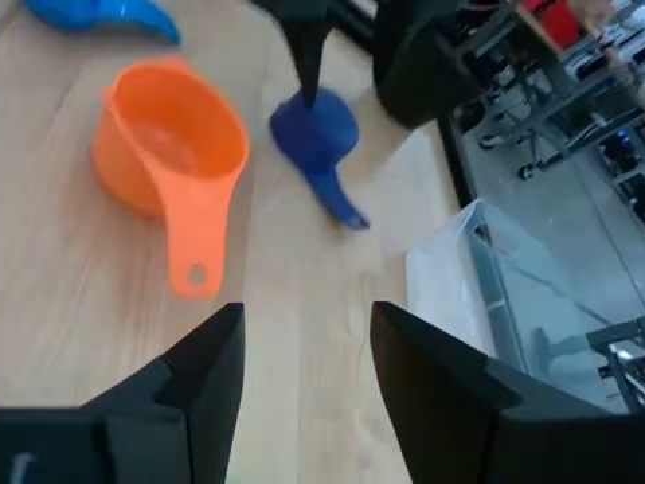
What is the vertical displacement of the orange measuring cup @ <171, 147> from the gripper axis in the gripper frame in mm? -> It's 16 mm up.
Please say whether the orange measuring cup @ <171, 147> lies to the right of the robot's hand. Yes or no? -> no
In the direction the fingers point, how far is the orange measuring cup @ <171, 147> ahead of the jaws in mm? -> Roughly 194 mm.
